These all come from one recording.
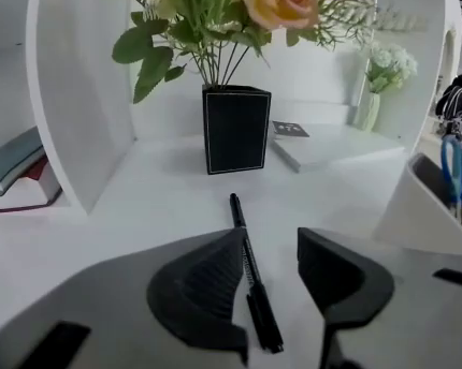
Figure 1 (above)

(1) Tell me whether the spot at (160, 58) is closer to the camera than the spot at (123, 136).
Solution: yes
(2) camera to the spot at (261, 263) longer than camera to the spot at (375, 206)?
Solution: no
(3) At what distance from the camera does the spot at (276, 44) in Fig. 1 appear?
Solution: The distance between the lens and the spot at (276, 44) in Fig. 1 is 283mm.
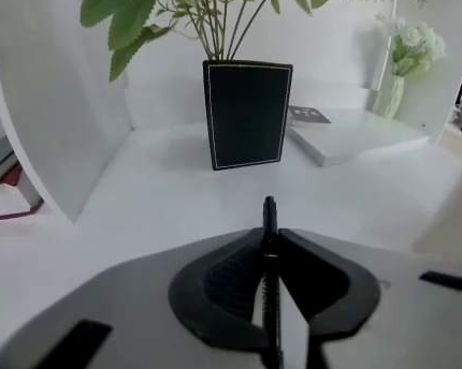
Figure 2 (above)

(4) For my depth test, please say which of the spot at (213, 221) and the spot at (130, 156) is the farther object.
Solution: In terms of distance to the camera, between the spot at (213, 221) and the spot at (130, 156) the larger belongs to the spot at (130, 156).
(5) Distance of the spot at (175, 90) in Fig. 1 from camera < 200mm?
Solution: no
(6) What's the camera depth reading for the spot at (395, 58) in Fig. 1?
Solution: The z-distance from the camera to the spot at (395, 58) in Fig. 1 is 179mm.
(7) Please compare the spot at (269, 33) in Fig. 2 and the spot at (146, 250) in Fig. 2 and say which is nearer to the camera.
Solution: Checking the spot at (269, 33) in Fig. 2 against the spot at (146, 250) in Fig. 2, the one with less depth is the spot at (146, 250) in Fig. 2.
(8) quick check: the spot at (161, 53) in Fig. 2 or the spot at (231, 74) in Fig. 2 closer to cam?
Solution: Of the spot at (161, 53) in Fig. 2 and the spot at (231, 74) in Fig. 2, the shallower in depth is the spot at (231, 74) in Fig. 2.
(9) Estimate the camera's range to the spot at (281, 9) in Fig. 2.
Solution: The spot at (281, 9) in Fig. 2 appears at a camera distance of 193mm.
